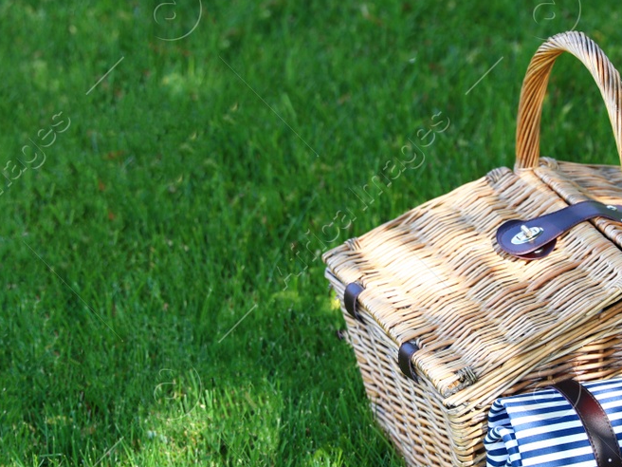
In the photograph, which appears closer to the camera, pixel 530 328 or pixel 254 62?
pixel 530 328

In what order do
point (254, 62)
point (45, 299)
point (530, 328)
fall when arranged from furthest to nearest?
point (254, 62) > point (45, 299) > point (530, 328)

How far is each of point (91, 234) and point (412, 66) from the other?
1.54m

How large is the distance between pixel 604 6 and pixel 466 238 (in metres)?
2.37

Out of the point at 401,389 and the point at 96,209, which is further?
the point at 96,209

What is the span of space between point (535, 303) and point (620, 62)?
7.51ft

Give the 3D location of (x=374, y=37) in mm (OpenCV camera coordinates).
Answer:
(268, -828, 5061)

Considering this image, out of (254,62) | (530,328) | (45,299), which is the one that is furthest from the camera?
(254,62)

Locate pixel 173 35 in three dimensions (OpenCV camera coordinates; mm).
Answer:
(-578, -837, 5099)

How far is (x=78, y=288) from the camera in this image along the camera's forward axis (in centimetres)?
393

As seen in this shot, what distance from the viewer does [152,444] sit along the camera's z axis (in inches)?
133

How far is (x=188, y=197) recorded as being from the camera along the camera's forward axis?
4281mm

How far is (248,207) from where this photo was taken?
14.0ft

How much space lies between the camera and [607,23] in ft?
16.6

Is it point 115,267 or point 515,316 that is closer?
point 515,316

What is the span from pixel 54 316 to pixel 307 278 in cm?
81

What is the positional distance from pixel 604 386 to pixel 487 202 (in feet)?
2.13

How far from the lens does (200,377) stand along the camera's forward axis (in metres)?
3.57

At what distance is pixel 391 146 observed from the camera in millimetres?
4437

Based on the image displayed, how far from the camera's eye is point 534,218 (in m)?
3.12

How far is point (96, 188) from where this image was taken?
436 cm

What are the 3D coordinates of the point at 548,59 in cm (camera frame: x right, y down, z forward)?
(62, -46, 313)

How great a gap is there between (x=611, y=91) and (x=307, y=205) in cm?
165
